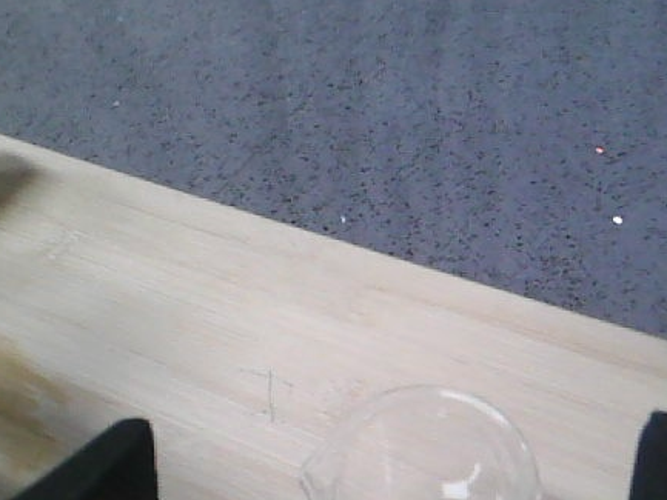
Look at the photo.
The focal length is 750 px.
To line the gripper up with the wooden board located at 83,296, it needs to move 12.3 cm left.
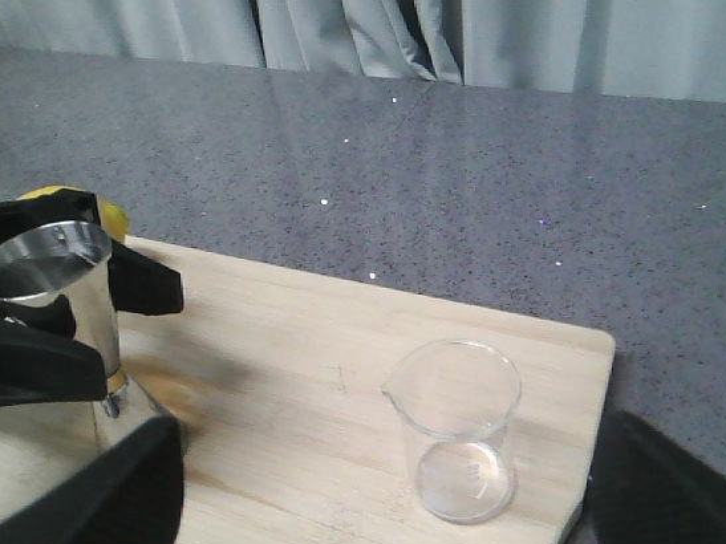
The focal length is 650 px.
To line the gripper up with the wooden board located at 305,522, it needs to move 3.8 cm left.
